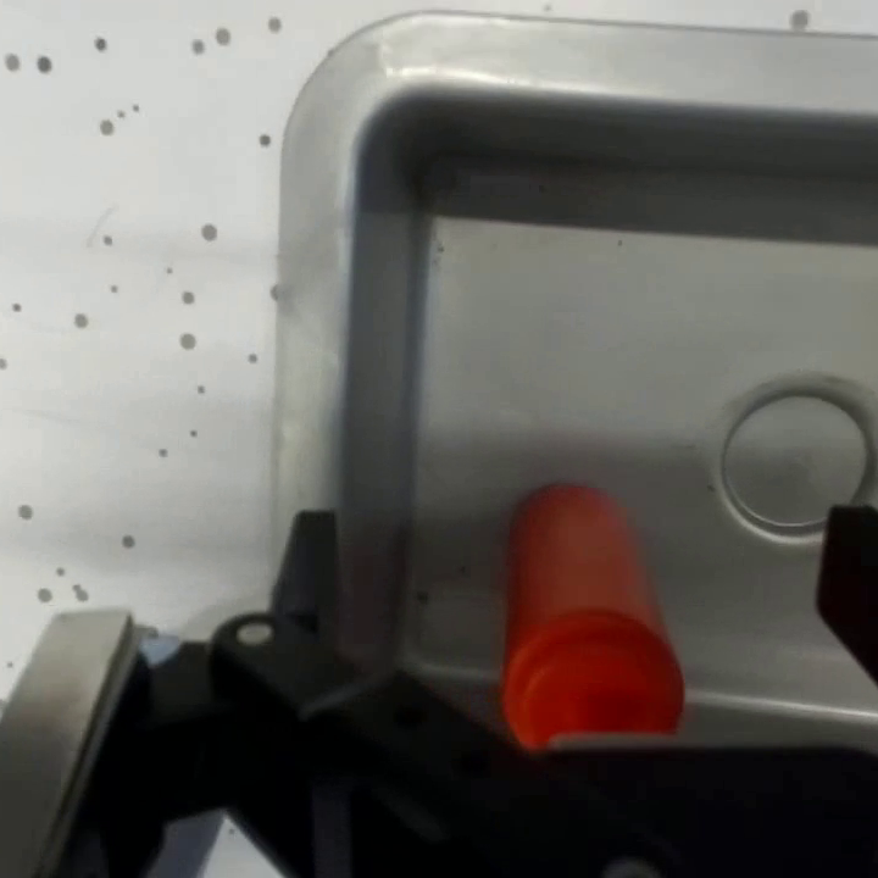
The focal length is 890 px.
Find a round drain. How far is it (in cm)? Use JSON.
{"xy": [798, 446], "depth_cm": 22.2}
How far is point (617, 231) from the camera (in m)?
0.215
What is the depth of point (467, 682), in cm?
23.0
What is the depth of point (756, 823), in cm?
8.5
